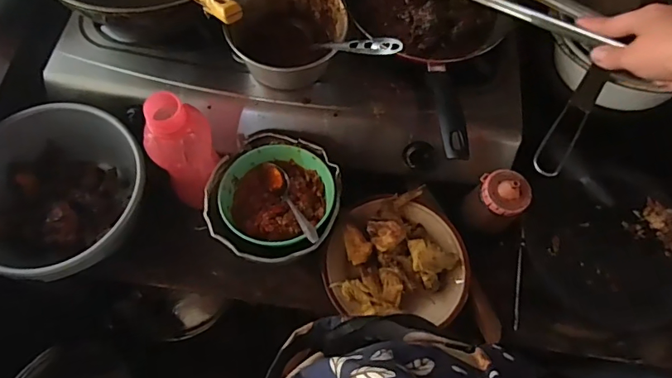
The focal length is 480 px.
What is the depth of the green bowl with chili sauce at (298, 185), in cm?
66.5
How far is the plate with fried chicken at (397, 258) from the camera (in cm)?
66.7
